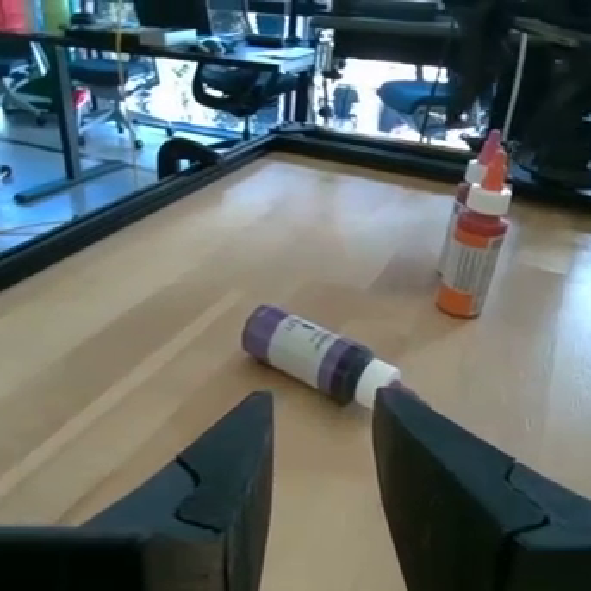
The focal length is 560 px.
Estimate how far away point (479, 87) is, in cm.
41.4
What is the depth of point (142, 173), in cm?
327.8
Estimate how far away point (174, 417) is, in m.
0.315
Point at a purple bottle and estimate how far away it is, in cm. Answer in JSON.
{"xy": [323, 359], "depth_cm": 32.1}
